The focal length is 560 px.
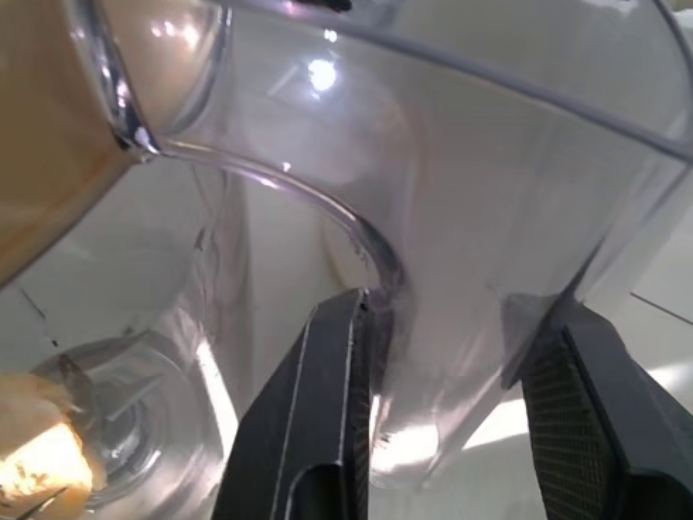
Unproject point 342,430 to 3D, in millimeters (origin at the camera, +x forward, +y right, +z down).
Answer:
(63, 0, 19)

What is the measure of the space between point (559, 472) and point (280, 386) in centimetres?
3.9

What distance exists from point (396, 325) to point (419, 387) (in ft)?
0.049

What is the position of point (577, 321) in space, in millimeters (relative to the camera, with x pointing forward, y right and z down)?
(77, 32, 9)

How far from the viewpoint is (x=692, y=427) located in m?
0.064

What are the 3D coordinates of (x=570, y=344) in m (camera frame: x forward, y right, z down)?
(0.074, 0.030, 0.011)

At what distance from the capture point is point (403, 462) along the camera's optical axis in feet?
0.369

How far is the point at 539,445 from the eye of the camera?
0.268 ft

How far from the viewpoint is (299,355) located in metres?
0.073

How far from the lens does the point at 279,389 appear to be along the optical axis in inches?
2.69

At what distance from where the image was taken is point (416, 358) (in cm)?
9.2

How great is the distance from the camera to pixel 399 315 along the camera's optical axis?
0.088 metres

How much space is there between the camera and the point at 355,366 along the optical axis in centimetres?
7.3

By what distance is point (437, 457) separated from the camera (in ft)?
0.366

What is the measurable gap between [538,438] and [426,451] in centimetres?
3.2
